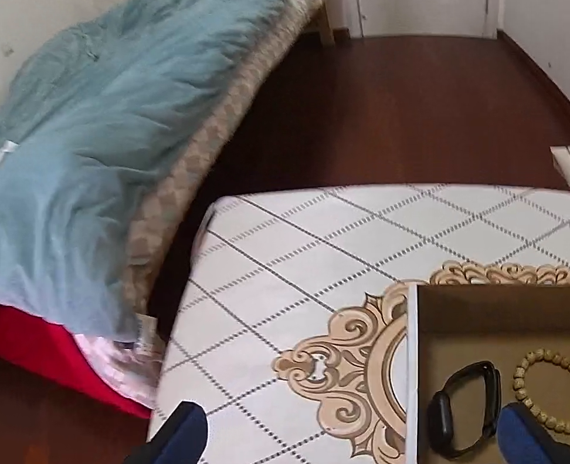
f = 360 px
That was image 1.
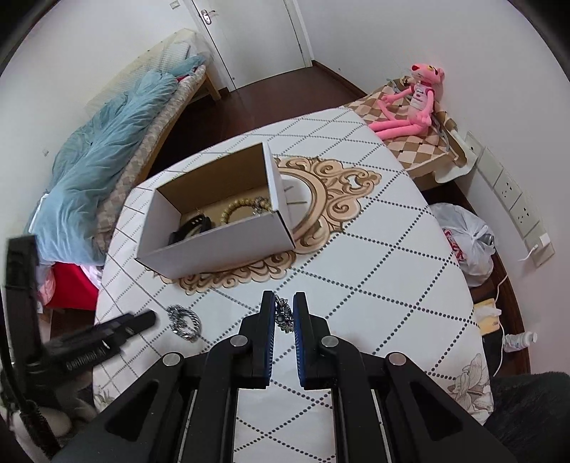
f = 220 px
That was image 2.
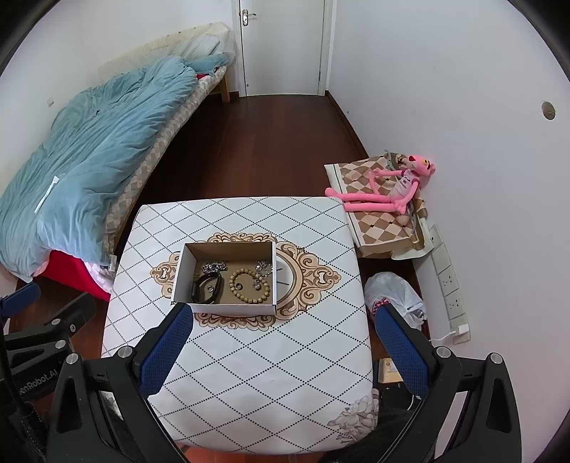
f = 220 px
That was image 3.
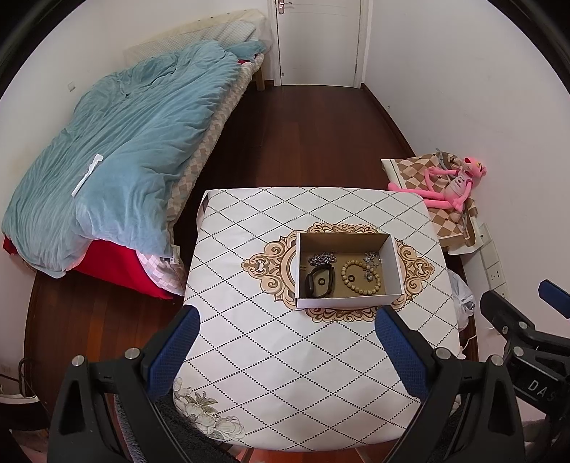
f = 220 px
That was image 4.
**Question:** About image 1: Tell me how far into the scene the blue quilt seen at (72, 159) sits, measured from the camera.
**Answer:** 36 cm

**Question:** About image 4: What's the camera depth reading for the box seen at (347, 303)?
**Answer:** 34 cm

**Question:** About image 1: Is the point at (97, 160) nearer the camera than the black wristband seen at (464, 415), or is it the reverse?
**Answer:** The black wristband seen at (464, 415)

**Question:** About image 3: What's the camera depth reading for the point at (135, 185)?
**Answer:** 62 cm

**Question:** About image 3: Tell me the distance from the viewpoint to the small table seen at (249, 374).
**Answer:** 33 cm

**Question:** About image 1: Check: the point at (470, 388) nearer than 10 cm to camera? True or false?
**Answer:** False

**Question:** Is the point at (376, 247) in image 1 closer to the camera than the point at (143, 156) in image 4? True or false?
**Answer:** True

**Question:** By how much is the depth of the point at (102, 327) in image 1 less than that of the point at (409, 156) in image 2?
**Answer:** 19 cm

